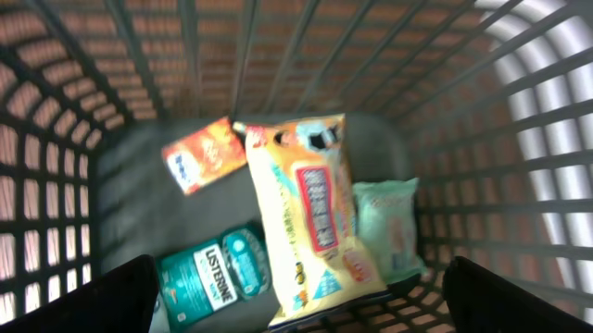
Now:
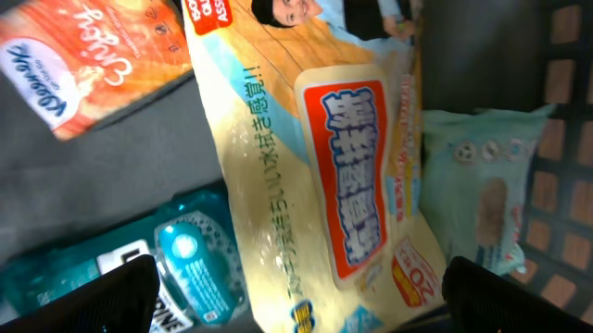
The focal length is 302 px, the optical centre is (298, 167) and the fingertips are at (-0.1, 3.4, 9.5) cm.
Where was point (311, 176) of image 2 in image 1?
[300, 203]
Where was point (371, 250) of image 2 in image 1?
[329, 244]
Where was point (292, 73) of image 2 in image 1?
[290, 162]
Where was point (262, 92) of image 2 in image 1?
[278, 169]
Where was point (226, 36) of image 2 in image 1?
[264, 149]
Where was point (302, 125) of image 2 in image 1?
[295, 183]
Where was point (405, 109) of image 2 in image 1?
[339, 179]
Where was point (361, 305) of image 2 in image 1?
[327, 270]
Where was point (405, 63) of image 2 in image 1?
[337, 159]
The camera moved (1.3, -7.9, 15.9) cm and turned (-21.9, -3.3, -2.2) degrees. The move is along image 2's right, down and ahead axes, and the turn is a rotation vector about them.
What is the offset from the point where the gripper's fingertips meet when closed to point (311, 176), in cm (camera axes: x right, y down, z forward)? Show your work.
In image 1: (300, 203)
Lens distortion: small
Without the rotation = (300, 203) rotated by (21.9, 3.3, 2.2) degrees = (319, 86)
Disparity in y = 86 - 176 = -90 px
Pixels from centre = 86 - 167 = -81 px
Depth = (focal length * move down - pixels from centre * move ahead) / disparity = (302 * (-7.9) - (-81) * 15.9) / (-90) = (-2385.8 - (-1287.9)) / (-90) = -1097.9 / (-90) = 12.2 cm
Right of the camera = (x - centre x) * depth / focal length = (311 - 298) * 12.2 / 302 = 0.5 cm
Down from the camera = (y - centre y) * depth / focal length = (176 - 167) * 12.2 / 302 = 0.4 cm
From the fingertips = (right, down, depth) - fingertips = (0.5, 0.4, 12.2) - (-0.1, 3.4, 9.5) = (0.6, -3.0, 2.7) cm
Would the fingertips close on that exact spot? no
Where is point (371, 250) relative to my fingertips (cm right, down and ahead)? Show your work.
In image 1: (329, 244)
Lens distortion: small
Without the rotation = (329, 244) rotated by (21.9, 3.3, 2.2) degrees = (345, 128)
Disparity in y = 128 - 250 = -122 px
Pixels from centre = 128 - 167 = -39 px
Depth = (focal length * move down - pixels from centre * move ahead) / disparity = (302 * (-7.9) - (-39) * 15.9) / (-122) = (-2385.8 - (-620.1)) / (-122) = -1765.7 / (-122) = 14.5 cm
Right of the camera = (x - centre x) * depth / focal length = (371 - 298) * 14.5 / 302 = 3.5 cm
Down from the camera = (y - centre y) * depth / focal length = (250 - 167) * 14.5 / 302 = 4.0 cm
From the fingertips = (right, down, depth) - fingertips = (3.5, 4.0, 14.5) - (-0.1, 3.4, 9.5) = (3.6, 0.6, 5.0) cm
Would the fingertips close on that exact spot? no
